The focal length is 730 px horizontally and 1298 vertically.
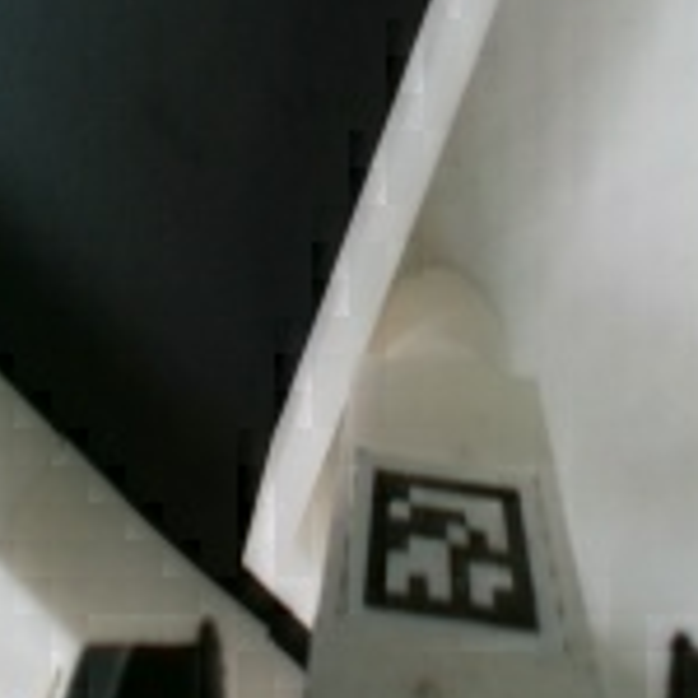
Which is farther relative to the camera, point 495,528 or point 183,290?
point 183,290

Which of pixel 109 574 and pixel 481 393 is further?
pixel 109 574

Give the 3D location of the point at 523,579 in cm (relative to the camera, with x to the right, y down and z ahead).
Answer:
(2.0, 1.5, 8.5)

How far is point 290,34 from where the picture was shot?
144 millimetres

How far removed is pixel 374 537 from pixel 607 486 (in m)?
0.08

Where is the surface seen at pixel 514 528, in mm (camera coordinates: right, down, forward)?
(21, 13, 92)

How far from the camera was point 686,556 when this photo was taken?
6.15 inches

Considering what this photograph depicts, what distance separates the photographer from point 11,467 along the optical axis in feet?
0.51

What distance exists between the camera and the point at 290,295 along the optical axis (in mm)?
154

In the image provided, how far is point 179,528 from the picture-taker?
0.17m

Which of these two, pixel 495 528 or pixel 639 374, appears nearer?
pixel 495 528

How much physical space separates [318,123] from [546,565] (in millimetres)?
78

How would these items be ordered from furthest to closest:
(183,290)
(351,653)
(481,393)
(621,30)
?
(183,290), (621,30), (481,393), (351,653)

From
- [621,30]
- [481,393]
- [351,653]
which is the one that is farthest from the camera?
[621,30]

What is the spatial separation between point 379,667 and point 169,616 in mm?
96

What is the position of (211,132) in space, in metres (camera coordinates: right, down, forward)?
(-0.028, -0.025, 0.149)

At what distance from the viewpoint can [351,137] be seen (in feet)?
0.48

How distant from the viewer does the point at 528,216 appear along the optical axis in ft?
0.47

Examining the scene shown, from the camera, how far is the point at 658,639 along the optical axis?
0.527 ft

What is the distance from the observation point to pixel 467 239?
14.6 centimetres

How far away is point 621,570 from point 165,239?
10.5 centimetres

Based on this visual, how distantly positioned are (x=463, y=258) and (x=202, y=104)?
5.5 centimetres

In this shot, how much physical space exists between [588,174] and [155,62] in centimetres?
8.6
